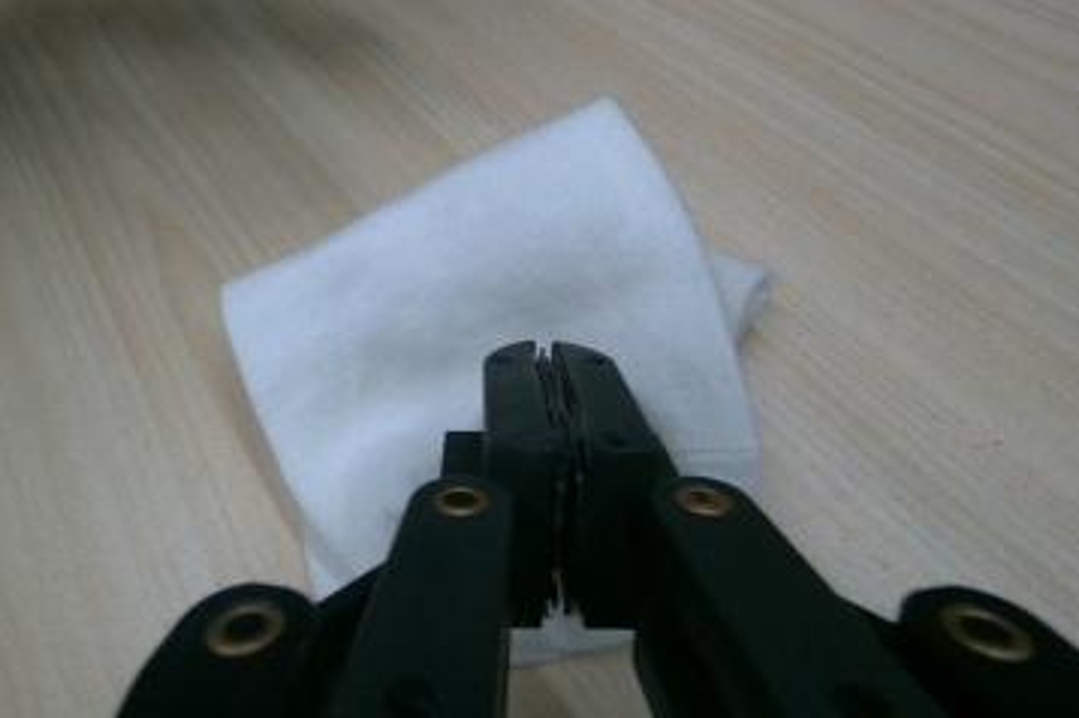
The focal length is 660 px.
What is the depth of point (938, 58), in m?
0.156
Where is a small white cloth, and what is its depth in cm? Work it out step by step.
Position in the image: (541, 248)
Edge pixels: (265, 433), (759, 266)
Apparent span = √((759 - 265)² + (433 - 266)²) = 521 px
Physical span ≈ 9.6 cm
Depth = focal length · physical span / apparent span = 660 · 9.6 / 521 = 12.2 cm
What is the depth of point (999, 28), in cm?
15.9
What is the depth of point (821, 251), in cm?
13.2
